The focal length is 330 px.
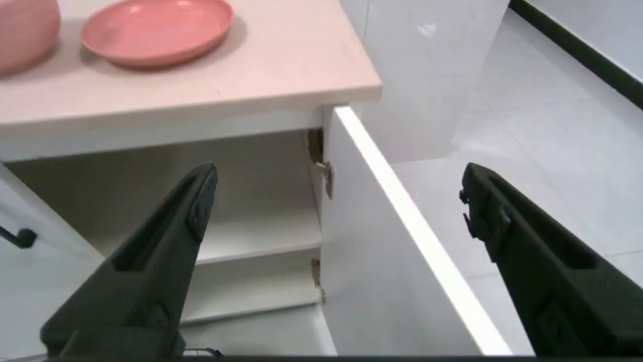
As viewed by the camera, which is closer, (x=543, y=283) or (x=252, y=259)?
(x=543, y=283)

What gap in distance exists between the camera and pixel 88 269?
517 millimetres

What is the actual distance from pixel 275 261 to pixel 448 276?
67.5 centimetres

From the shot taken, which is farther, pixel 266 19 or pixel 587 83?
pixel 587 83

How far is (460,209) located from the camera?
108.3 cm

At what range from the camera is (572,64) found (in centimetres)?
157.5

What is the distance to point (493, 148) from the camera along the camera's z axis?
124.8 centimetres

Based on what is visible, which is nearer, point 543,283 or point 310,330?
point 543,283

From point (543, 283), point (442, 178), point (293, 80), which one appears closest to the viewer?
point (543, 283)

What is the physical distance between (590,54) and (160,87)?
1996mm

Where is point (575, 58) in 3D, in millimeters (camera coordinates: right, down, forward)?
(1292, -612, 1601)

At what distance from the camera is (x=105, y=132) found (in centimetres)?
30.7

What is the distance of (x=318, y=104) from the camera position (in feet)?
1.020

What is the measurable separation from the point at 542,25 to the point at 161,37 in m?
2.121

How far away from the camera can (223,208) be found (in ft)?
2.043

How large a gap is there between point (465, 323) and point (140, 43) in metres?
0.382

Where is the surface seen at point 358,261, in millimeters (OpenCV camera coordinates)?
(47, 92, 373)

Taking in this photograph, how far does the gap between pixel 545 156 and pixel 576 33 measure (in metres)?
0.862

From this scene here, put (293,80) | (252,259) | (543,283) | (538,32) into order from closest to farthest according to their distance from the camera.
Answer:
(543,283)
(293,80)
(252,259)
(538,32)

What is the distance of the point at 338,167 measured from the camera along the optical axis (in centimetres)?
34.6

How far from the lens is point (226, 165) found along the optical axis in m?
0.682

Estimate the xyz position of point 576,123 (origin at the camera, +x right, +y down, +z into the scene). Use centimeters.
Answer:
(107.8, -24.2, 133.2)

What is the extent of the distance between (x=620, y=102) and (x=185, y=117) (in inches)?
72.93
